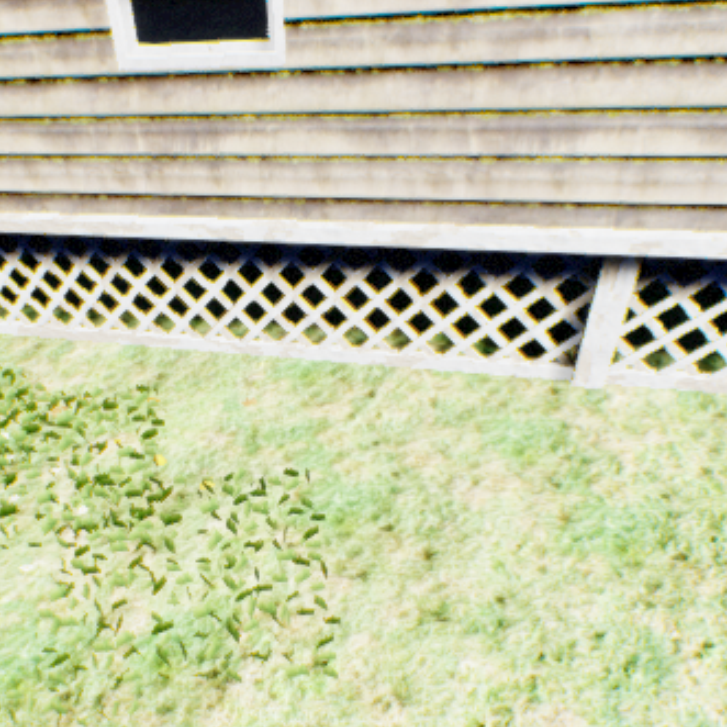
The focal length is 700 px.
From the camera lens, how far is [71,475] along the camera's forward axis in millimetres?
4234

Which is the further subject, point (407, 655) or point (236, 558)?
point (236, 558)

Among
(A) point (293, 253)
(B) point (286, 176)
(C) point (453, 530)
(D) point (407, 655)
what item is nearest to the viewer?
(D) point (407, 655)

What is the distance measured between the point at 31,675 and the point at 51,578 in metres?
0.63

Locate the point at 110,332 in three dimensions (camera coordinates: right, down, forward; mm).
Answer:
(-2065, -242, 5599)

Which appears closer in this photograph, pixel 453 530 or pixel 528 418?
pixel 453 530

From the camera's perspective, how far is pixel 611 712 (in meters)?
3.05

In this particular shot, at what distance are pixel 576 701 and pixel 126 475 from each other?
9.35 ft

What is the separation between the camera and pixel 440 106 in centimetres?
433

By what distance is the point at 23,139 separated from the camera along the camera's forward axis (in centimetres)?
478

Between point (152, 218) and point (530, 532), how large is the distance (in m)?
3.19

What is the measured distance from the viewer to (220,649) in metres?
3.22

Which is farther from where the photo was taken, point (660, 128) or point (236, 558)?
point (660, 128)

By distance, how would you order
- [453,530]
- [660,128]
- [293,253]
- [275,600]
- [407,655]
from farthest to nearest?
1. [293,253]
2. [660,128]
3. [453,530]
4. [275,600]
5. [407,655]

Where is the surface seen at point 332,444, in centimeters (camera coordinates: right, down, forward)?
(-22, 54, 457)

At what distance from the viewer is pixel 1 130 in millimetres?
4767

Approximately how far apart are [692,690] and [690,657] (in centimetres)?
18

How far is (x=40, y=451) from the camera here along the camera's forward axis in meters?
4.44

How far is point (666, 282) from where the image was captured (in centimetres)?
477

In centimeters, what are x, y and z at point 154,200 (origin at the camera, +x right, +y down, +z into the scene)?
(-144, -107, 487)

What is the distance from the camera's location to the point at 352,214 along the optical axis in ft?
15.5

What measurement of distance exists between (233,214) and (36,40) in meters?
1.54

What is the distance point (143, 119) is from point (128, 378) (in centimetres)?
177
